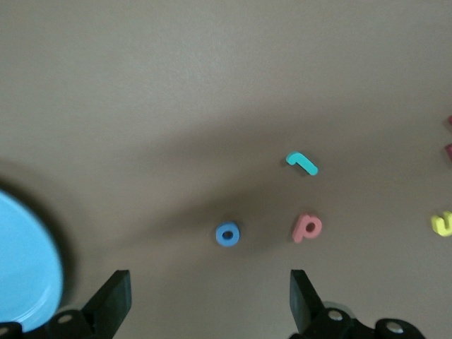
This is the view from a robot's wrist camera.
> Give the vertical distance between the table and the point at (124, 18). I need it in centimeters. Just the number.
0
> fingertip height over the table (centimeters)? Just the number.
12
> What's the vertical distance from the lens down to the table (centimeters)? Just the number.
26
